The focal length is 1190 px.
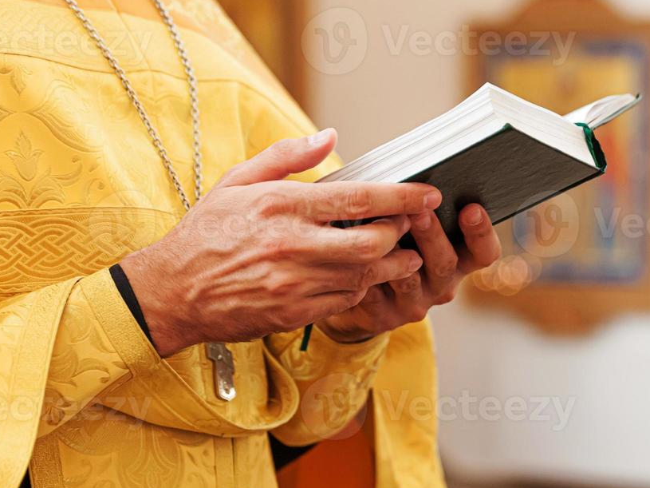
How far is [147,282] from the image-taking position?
1094mm

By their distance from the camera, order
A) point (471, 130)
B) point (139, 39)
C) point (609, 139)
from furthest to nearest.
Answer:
point (609, 139)
point (139, 39)
point (471, 130)

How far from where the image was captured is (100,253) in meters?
1.23

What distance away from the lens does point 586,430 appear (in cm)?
649

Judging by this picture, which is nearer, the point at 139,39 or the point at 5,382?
the point at 5,382

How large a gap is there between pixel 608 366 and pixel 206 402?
18.1 feet

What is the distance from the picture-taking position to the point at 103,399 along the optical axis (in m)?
1.20

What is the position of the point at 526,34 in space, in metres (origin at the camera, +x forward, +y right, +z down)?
(6.56, 1.12, -1.16)

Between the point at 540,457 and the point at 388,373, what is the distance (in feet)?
17.2

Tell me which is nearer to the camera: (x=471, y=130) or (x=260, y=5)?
(x=471, y=130)

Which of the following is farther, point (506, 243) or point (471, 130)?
point (506, 243)

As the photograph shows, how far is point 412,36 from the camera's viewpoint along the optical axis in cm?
682

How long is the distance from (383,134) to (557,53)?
3.63 feet

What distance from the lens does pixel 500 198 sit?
1.20 meters

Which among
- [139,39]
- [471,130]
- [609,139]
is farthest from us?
[609,139]

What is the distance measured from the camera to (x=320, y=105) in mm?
7078

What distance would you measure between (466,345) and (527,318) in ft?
1.30

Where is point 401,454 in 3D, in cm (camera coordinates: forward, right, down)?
(157, 10, 28)

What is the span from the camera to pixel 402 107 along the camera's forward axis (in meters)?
6.85

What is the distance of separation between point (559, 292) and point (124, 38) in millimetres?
5410

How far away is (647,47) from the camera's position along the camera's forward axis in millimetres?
6269

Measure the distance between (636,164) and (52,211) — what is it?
547cm

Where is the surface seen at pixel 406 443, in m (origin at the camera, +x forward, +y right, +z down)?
(1.58, 0.11, 0.27)
